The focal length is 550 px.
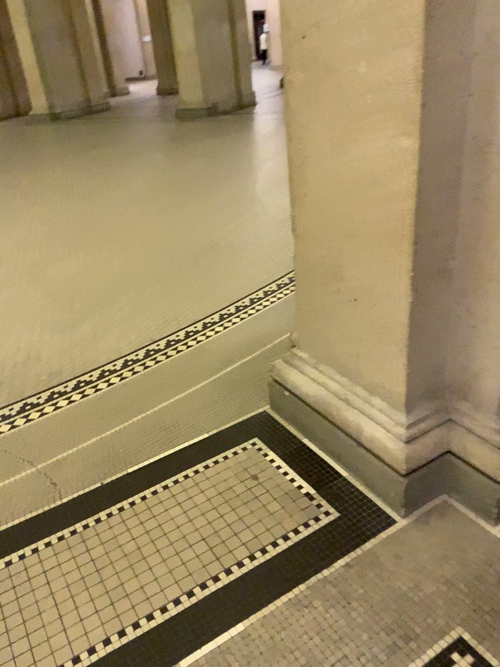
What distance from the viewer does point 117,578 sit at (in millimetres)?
1575

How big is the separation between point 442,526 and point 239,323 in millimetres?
1584

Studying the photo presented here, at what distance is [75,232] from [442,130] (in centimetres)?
400

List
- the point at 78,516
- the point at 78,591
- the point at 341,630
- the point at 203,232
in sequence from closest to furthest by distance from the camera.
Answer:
the point at 341,630
the point at 78,591
the point at 78,516
the point at 203,232

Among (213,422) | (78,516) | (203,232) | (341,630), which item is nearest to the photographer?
(341,630)

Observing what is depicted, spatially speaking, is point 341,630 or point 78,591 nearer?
point 341,630

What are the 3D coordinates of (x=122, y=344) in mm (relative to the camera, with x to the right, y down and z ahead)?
(-656, 92, 2863)

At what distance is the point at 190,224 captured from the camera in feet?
15.4

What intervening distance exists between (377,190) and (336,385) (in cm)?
71

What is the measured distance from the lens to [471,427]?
164 cm

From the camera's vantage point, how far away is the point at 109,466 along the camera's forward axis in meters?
2.01

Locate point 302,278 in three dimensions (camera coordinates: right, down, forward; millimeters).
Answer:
(183, -163, 1898)

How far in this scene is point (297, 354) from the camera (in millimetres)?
2117

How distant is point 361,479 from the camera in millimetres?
1819

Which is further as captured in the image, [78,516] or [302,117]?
[78,516]

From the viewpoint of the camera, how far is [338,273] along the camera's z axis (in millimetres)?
1733

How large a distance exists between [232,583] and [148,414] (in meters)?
0.91

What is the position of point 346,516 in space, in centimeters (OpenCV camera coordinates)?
(30, 58, 170)

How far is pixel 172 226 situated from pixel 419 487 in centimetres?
346

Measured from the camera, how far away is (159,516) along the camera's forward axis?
177 centimetres

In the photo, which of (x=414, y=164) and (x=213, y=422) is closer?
(x=414, y=164)

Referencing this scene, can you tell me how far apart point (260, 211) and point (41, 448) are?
320 cm

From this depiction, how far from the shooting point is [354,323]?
68.8 inches
